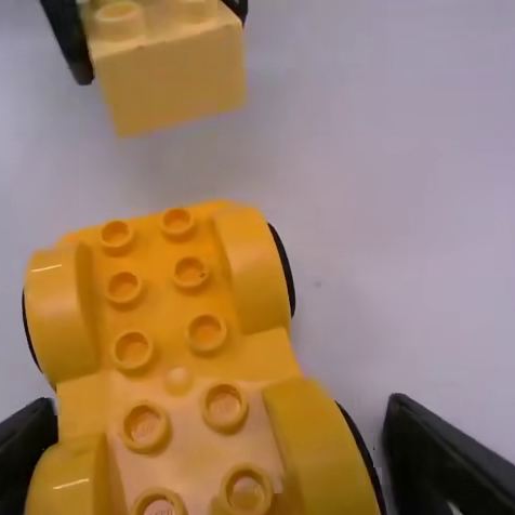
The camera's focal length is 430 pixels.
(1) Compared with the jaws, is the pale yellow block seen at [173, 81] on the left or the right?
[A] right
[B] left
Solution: [B]
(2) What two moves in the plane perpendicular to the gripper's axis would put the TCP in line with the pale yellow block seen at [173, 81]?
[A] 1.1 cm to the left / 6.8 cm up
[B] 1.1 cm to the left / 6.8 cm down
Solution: [A]
